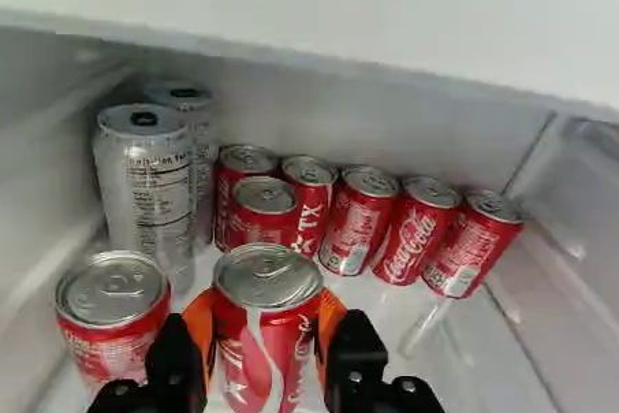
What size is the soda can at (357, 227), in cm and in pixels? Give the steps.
Real size ≈ 11.1 cm
Edges: (344, 275), (374, 167)
Size in pixels = √((374 - 344)² + (275 - 167)²) = 112 px
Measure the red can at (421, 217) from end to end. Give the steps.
Real size ≈ 11.1 cm
Edges: (397, 284), (435, 179)
Size in pixels = √((435 - 397)² + (284 - 179)²) = 112 px
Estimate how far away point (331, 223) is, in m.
0.321
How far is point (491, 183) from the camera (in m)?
0.322
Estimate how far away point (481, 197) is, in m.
0.305
